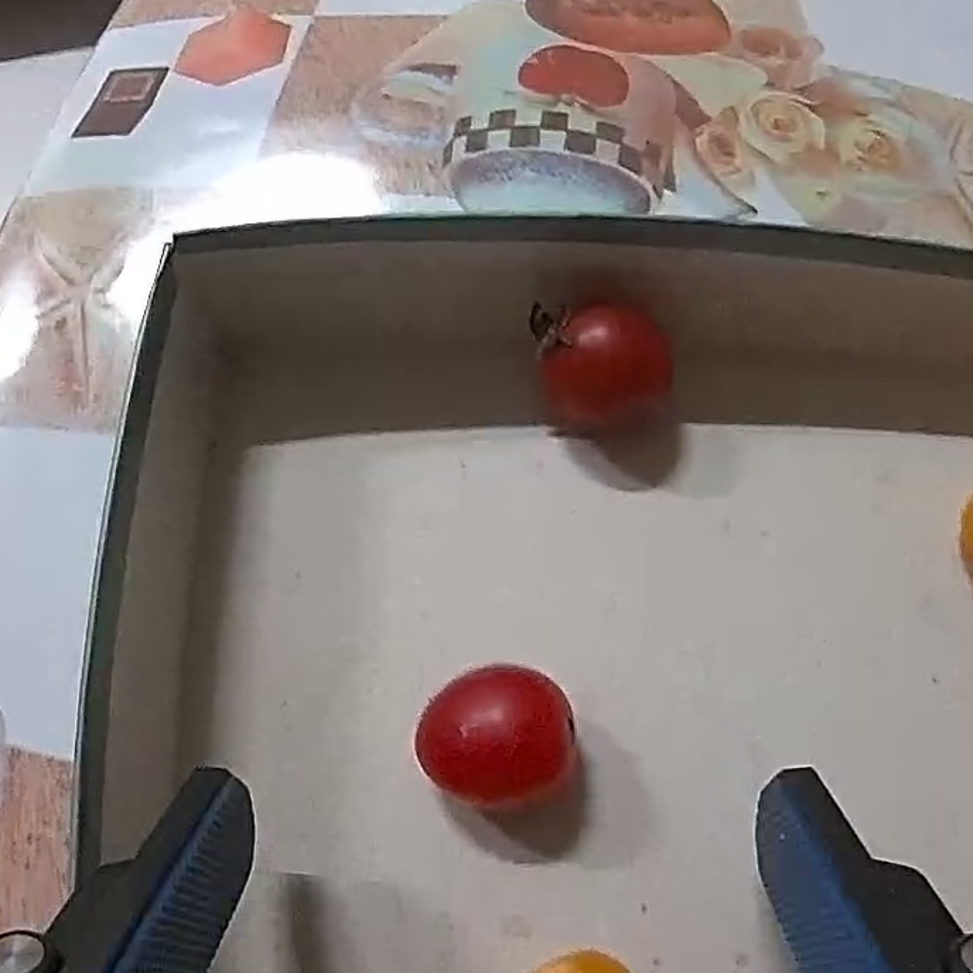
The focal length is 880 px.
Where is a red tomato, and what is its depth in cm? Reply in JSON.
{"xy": [497, 754], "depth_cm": 12.4}
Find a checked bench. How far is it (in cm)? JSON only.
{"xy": [921, 12], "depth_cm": 20.3}
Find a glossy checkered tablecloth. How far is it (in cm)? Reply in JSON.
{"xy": [156, 12], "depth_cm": 19.9}
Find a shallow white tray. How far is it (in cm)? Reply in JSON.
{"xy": [156, 490], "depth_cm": 13.3}
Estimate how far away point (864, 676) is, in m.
0.145
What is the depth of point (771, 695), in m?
0.144
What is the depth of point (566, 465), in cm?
15.7
